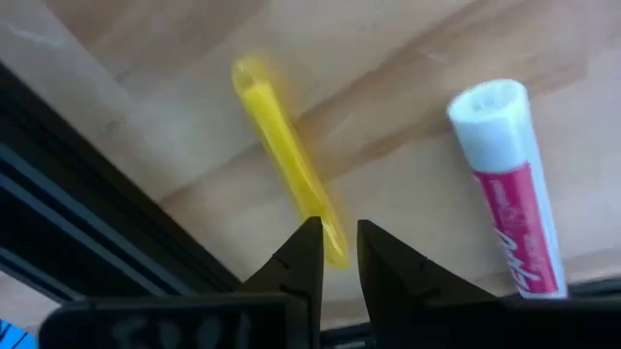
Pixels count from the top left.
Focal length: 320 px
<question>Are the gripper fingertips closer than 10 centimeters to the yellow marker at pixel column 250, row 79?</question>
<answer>yes</answer>
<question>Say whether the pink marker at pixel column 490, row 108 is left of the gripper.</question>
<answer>no</answer>
